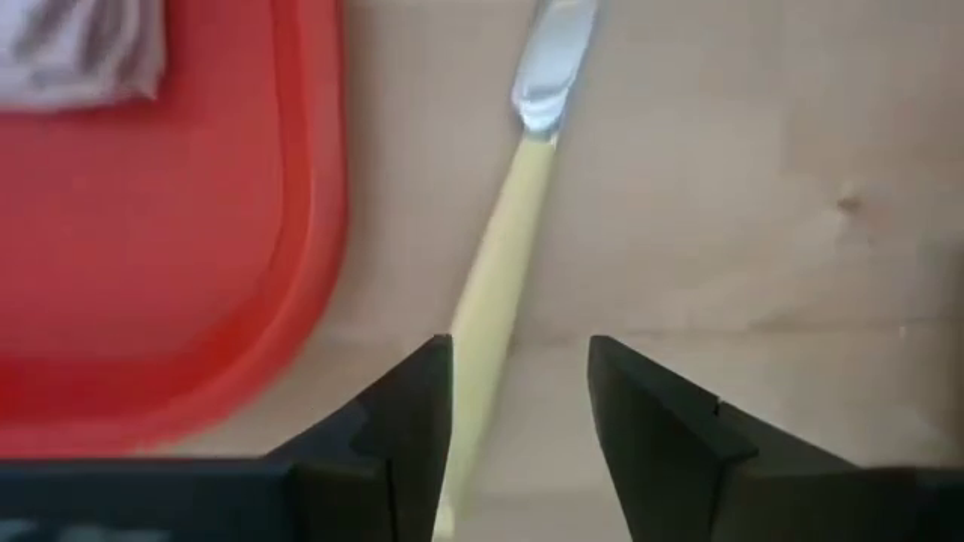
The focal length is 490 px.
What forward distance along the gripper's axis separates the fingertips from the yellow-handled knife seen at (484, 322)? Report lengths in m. About 0.023 m
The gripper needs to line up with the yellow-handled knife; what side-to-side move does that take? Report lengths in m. 0.010 m left
